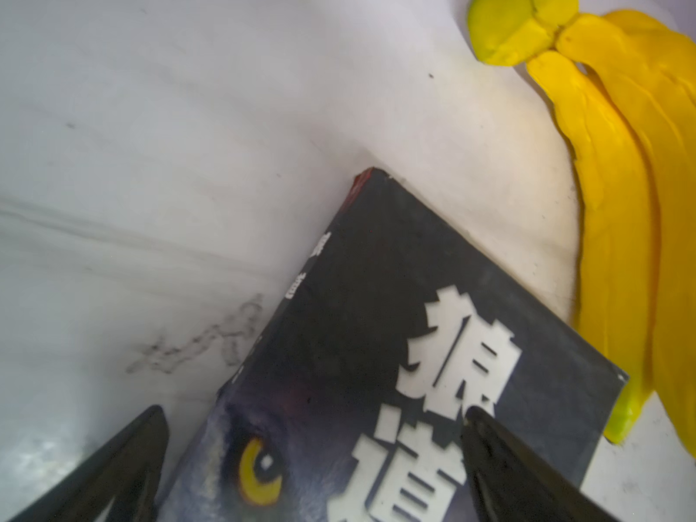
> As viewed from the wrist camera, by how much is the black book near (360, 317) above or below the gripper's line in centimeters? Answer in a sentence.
Go 2.5 cm up.
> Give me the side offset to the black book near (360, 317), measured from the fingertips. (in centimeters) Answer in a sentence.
That's 1.4 cm to the right.
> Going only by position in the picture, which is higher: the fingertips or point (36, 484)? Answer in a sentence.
The fingertips are higher in the picture.
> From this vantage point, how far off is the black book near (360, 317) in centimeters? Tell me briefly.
Roughly 10.1 cm.
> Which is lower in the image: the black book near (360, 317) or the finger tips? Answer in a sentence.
The finger tips are lower in the image.
